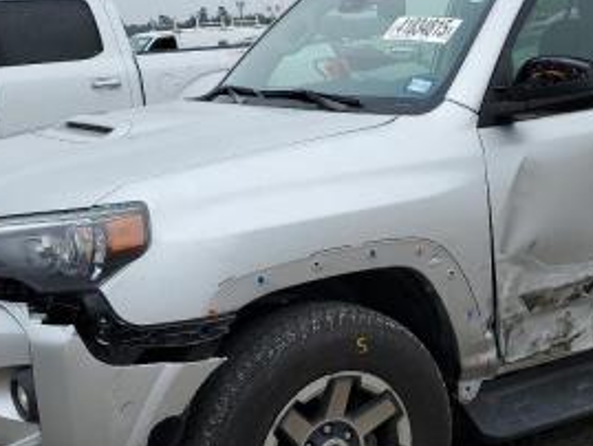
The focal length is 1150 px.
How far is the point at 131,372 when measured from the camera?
2937 mm

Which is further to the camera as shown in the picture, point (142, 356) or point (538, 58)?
point (538, 58)

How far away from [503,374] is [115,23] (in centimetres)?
642

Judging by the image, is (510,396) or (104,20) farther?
(104,20)

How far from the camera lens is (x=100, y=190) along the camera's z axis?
10.0ft

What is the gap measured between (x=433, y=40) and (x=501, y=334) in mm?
990

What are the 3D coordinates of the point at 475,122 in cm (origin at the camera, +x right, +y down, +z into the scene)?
(54, -31, 347)

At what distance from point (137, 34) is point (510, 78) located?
989 centimetres

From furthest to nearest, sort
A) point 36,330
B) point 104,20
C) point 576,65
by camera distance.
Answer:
point 104,20 → point 576,65 → point 36,330

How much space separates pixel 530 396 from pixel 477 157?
82 cm

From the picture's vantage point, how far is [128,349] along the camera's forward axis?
2.94 meters

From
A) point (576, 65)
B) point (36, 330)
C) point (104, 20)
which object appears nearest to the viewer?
point (36, 330)

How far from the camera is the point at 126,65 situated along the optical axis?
9.22 meters

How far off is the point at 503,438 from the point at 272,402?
86cm

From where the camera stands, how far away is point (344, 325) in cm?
316

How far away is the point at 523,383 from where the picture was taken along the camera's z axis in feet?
12.1

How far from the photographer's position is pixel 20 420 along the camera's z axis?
9.81ft

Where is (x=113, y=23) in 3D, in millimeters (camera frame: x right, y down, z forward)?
(-1428, -1574, 9368)

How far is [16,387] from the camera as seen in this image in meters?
3.00

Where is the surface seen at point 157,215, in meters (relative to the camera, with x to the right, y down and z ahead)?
(-0.35, -0.02, 3.00)

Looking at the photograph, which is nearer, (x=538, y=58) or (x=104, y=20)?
(x=538, y=58)

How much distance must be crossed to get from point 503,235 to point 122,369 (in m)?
1.25

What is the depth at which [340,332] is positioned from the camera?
3141 millimetres
